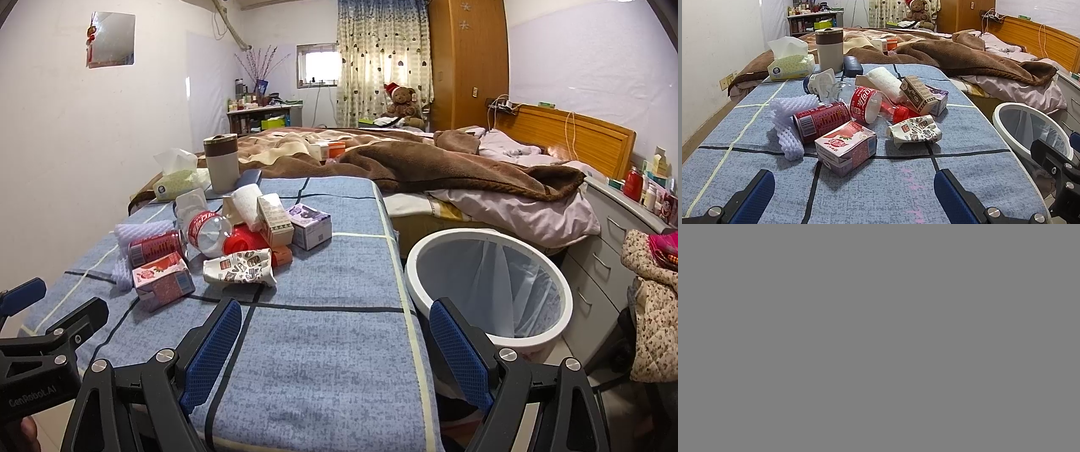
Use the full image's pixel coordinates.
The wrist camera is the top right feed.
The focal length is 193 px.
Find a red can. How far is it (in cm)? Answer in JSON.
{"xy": [822, 122], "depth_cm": 28.0}
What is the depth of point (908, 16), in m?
2.419
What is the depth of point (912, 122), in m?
0.281
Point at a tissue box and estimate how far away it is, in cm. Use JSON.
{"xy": [790, 64], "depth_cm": 53.0}
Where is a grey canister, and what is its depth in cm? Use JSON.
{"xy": [828, 50], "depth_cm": 53.2}
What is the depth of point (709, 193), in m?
0.195
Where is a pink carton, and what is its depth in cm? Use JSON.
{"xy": [845, 150], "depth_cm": 22.7}
